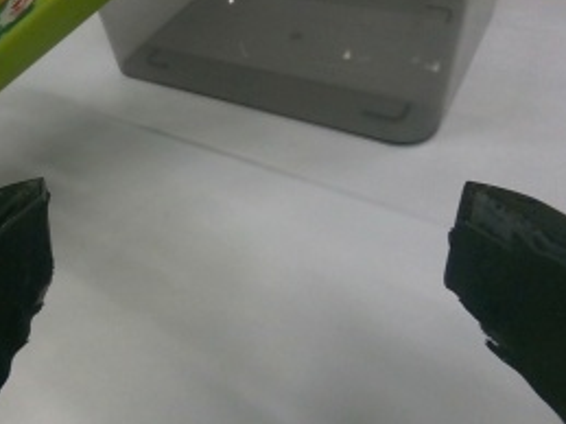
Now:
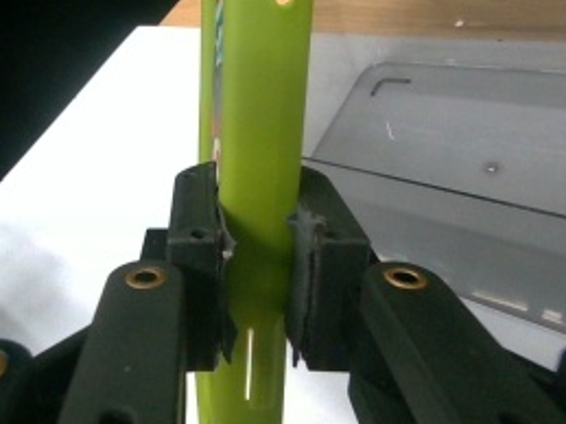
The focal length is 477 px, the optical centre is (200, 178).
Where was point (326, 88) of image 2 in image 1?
out of view
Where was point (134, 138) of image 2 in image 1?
hidden
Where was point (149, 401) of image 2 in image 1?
on the gripper
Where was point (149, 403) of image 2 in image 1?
on the gripper
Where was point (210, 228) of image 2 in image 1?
on the gripper
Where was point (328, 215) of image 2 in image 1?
on the gripper
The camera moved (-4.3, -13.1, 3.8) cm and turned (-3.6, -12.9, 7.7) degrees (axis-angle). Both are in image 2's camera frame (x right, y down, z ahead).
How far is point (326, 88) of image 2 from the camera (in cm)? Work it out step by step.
Same point in image 1: out of view, so can't triangulate
Depth ~ 37.8 cm
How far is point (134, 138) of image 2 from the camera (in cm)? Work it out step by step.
Same point in image 1: hidden, so can't triangulate
Depth ~ 45.1 cm
